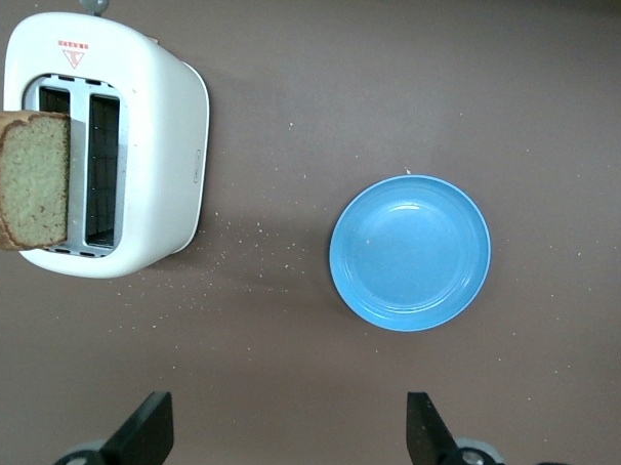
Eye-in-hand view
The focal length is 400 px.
Q1. Should the arm shift up or down, in the image from its camera, to be aimed at the bread slice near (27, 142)?
A1. Up

Q2. how far in front of the tool tip is the bread slice, along the approach
A rough figure will do.
A2. About 138 mm

Q3. Under 200 mm from my fingertips to the blue plate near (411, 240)? (Y/N)
A3. N

Q4. What's the remaining forward stroke to the toaster? A rough figure will do.
A4. About 173 mm

